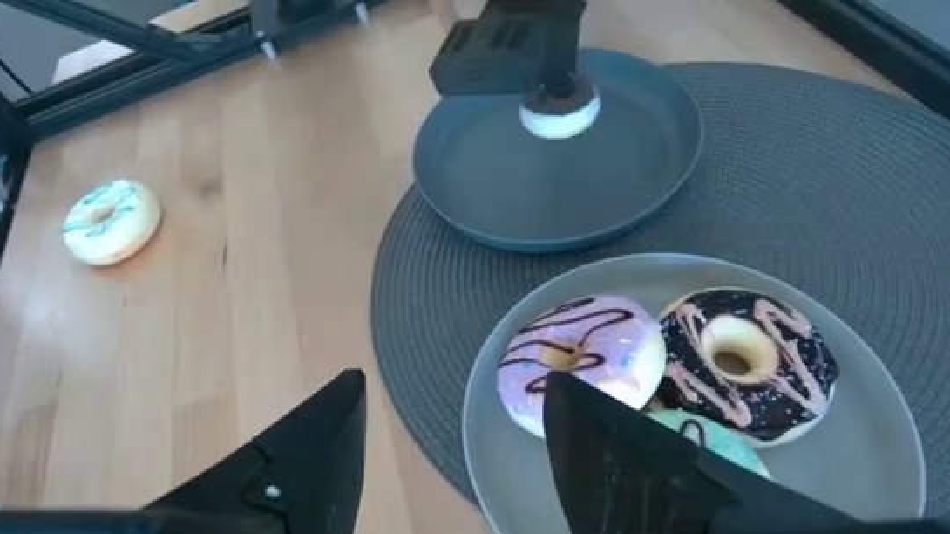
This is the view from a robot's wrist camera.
Q: Is it wrong to say the chocolate donut @ [748, 356] isn't to the left of the pink donut @ [583, 356]?
A: no
Q: Panning a tight window horizontally from the chocolate donut @ [748, 356] toward the pink donut @ [583, 356]: is that a pan to the right or left?
A: left
